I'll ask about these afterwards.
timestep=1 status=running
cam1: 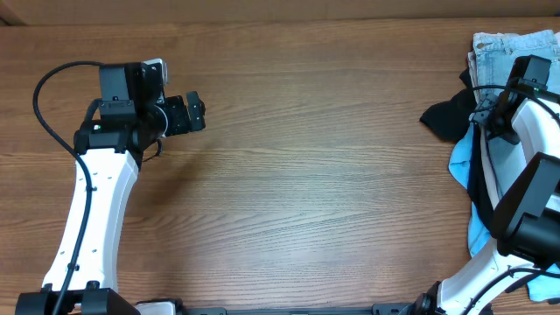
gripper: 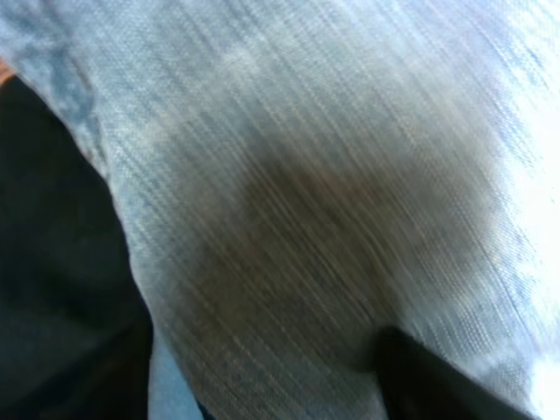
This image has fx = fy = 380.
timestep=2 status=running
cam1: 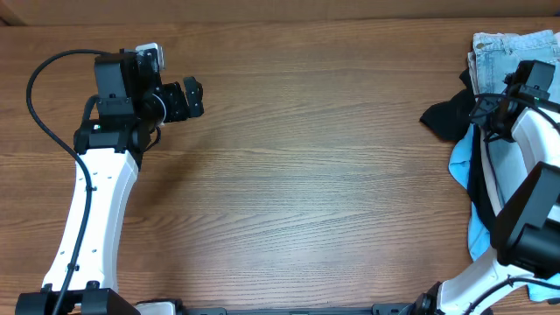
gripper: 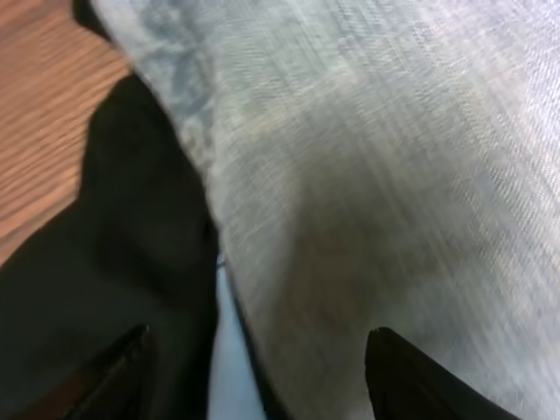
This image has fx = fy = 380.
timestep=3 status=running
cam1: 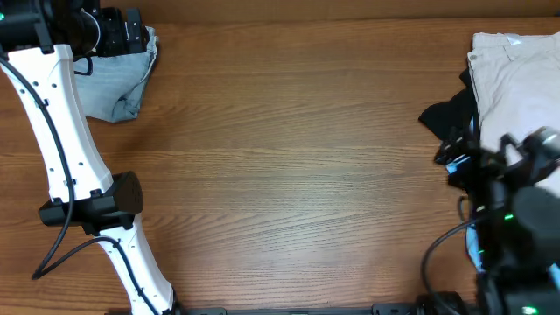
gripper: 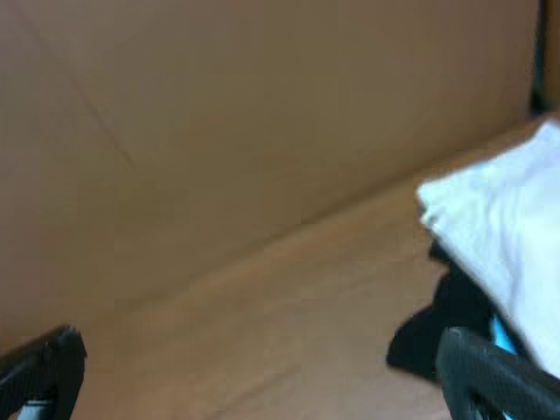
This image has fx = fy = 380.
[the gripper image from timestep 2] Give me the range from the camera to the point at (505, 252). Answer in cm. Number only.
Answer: 8.9
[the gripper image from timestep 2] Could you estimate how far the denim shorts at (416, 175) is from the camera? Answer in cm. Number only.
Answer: 9.0
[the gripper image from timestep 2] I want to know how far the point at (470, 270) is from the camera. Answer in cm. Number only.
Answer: 9.1
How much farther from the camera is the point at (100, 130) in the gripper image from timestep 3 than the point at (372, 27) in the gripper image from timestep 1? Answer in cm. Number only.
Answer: 44.2
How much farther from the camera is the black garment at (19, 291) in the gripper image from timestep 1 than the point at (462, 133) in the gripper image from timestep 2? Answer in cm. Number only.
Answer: 4.0
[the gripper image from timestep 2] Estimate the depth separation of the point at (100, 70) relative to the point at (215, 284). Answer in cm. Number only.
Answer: 2.3
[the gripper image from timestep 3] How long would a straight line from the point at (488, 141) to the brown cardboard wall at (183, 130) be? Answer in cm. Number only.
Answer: 52.2
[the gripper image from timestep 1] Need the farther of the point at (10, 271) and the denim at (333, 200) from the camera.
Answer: point at (10, 271)
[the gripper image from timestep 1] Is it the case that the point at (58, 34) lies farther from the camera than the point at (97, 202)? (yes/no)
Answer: No
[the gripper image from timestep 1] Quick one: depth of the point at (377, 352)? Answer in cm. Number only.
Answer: 8.8
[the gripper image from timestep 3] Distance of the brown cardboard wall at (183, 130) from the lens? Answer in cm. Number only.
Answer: 55.6
